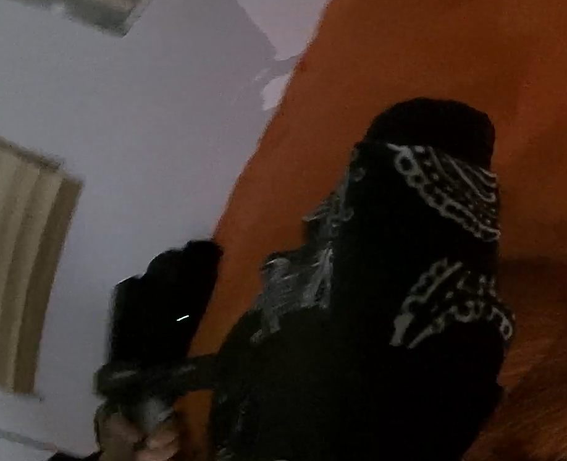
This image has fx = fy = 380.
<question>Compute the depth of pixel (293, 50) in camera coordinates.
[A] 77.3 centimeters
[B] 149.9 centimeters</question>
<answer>[A]</answer>
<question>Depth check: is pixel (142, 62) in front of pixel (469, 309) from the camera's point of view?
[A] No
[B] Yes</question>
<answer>[A]</answer>
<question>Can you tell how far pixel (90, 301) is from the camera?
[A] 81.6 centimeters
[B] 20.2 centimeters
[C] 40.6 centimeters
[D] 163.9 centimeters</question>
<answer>[A]</answer>
